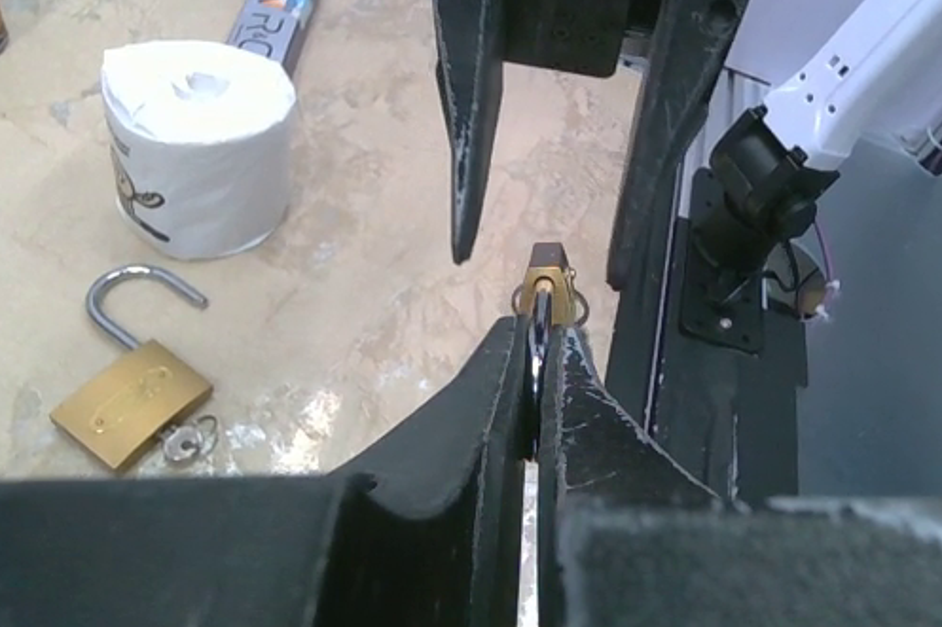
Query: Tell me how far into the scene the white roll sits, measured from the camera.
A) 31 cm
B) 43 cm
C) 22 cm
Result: B
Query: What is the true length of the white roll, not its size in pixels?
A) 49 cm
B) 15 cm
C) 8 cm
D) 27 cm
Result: B
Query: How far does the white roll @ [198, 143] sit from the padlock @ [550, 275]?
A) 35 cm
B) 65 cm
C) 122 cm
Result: A
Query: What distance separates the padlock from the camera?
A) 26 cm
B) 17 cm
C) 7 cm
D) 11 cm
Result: B
